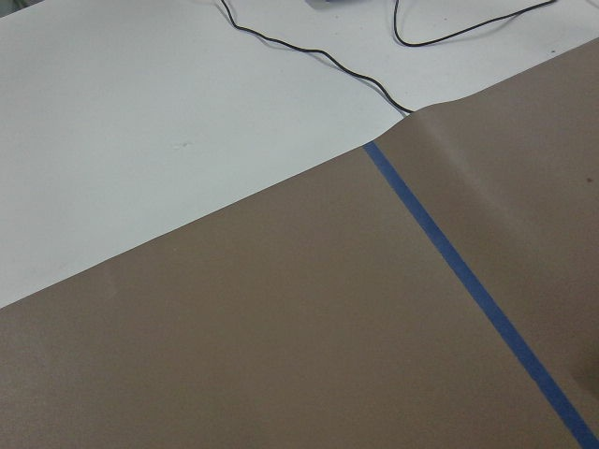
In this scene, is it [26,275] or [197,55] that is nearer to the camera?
[26,275]

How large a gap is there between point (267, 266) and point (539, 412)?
0.637ft

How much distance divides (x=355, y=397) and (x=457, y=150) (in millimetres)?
206

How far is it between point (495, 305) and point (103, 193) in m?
0.445

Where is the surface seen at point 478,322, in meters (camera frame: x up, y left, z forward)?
(-0.061, -0.115, 0.279)

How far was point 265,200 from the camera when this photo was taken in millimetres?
353

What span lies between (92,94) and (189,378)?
0.499 m

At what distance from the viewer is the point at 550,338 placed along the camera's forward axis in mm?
268

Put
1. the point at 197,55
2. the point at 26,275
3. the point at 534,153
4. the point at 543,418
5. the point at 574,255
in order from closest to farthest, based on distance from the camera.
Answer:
the point at 543,418 < the point at 574,255 < the point at 534,153 < the point at 26,275 < the point at 197,55

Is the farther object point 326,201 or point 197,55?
point 197,55

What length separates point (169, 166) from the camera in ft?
1.739

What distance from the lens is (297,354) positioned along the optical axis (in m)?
0.287

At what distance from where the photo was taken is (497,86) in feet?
1.235

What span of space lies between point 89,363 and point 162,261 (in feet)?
0.287

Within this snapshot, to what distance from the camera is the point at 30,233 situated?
508 millimetres

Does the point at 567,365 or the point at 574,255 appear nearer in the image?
the point at 567,365

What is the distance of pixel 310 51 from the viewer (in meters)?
0.605

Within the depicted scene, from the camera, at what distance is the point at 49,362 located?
0.312 meters

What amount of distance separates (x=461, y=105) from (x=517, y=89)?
5.0 cm

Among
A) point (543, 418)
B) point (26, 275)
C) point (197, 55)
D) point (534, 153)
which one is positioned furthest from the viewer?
point (197, 55)

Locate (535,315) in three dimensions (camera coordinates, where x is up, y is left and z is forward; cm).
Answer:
(-5.6, -15.0, 27.6)

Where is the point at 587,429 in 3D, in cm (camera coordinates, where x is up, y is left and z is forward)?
(-11.3, -16.0, 24.0)

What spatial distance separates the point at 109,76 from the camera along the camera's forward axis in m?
0.642
